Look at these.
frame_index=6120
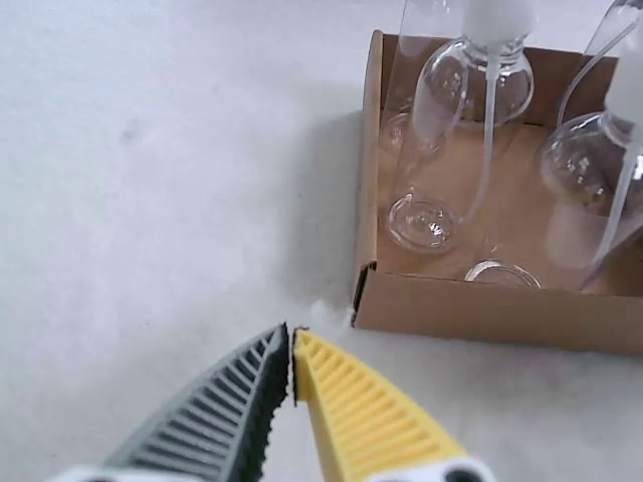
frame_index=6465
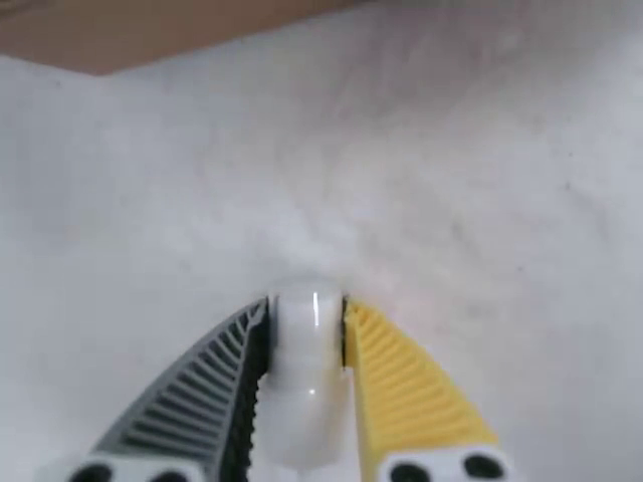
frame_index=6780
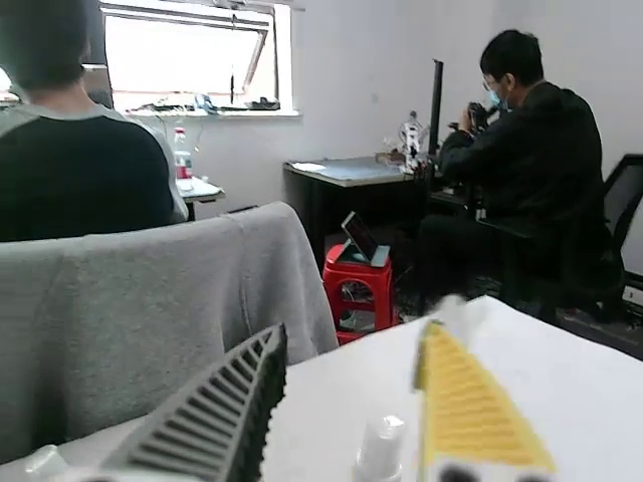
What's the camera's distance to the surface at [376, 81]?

290.8cm.

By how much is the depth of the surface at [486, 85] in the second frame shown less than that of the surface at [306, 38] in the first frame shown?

25.6cm.

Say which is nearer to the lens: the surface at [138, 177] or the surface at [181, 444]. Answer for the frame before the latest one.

The surface at [181, 444].

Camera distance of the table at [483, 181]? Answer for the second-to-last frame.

14.0cm.

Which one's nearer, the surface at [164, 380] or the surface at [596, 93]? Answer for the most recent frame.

The surface at [164, 380].

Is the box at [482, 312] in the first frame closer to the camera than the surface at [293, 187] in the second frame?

No.

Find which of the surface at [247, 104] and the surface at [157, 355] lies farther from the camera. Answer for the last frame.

The surface at [247, 104].

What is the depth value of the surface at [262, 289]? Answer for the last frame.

66.8cm.

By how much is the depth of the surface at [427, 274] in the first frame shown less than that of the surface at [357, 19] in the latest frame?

245.6cm.

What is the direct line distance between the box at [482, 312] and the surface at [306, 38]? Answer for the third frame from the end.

28.2cm.

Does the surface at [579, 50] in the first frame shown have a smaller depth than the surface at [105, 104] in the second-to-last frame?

No.

